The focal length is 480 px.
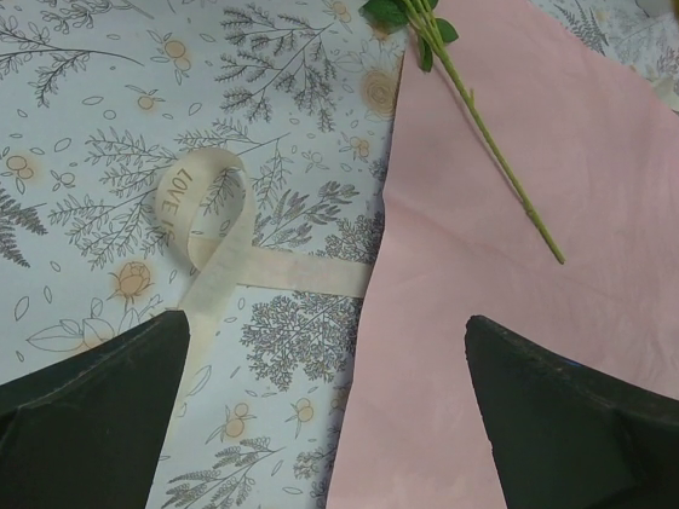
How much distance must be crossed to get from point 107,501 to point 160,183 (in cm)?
21.5

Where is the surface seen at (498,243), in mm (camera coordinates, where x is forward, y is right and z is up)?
(415, 137, 9)

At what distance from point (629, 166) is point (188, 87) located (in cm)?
48.5

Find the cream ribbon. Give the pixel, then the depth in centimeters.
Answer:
[212, 232], 29.2 centimeters

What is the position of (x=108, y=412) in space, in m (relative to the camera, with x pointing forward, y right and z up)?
(0.096, -0.048, -0.033)

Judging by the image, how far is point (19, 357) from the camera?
233 millimetres

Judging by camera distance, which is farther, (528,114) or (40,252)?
(528,114)

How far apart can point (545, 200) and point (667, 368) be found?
0.788 feet

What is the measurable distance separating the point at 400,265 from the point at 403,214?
0.038 m

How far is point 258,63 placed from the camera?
1.068ft

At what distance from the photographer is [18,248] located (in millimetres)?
240

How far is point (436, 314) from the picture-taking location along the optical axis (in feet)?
1.194

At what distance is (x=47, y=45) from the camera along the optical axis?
261mm

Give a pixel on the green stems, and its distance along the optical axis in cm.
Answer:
(495, 151), 42.4 cm

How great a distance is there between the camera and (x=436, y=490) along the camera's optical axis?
33.9 centimetres

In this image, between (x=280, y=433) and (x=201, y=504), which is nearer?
(x=201, y=504)

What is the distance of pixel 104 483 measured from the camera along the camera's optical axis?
9.4cm

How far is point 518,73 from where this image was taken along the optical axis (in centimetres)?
46.5

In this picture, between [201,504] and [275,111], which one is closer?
[201,504]
